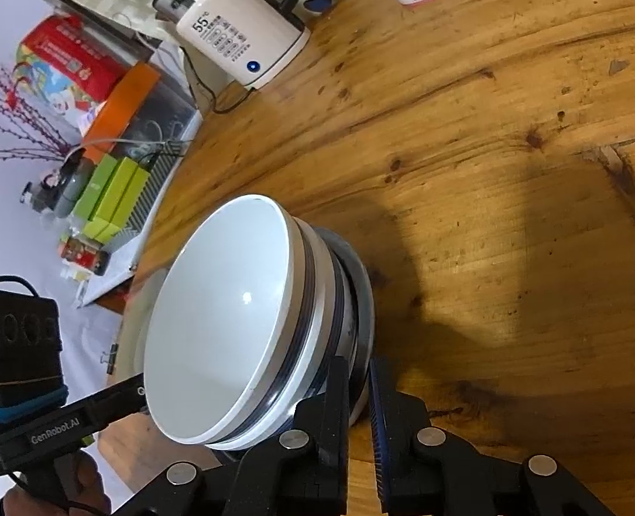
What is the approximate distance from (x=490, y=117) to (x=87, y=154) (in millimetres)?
878

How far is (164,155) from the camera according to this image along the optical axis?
2.363 ft

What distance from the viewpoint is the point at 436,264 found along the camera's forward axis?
168mm

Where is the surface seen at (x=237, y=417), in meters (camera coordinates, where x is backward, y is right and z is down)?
(-0.107, -0.027, 0.051)

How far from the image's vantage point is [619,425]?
0.080 m

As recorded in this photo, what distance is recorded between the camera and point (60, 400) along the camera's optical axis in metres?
0.199

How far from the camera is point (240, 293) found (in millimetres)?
173

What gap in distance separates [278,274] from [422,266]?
70 millimetres

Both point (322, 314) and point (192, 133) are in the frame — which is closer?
point (322, 314)

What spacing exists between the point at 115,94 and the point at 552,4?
824 mm

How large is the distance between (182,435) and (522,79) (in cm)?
25.8

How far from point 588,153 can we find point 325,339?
0.147 m

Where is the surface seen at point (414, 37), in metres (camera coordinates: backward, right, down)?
(-0.281, 0.085, -0.206)

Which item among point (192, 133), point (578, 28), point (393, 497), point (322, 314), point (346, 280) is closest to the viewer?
point (393, 497)

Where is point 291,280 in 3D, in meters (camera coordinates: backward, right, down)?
(-0.113, -0.008, 0.007)

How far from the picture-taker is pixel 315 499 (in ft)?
0.202

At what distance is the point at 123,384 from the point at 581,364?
0.218 meters

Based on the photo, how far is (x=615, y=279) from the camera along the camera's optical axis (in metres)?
0.103

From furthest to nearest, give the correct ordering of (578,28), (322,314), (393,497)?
(578,28), (322,314), (393,497)

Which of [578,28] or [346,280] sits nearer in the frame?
[346,280]

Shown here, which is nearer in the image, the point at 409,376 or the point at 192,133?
the point at 409,376

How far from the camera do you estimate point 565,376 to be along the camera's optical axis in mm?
104

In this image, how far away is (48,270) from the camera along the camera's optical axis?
1042 mm
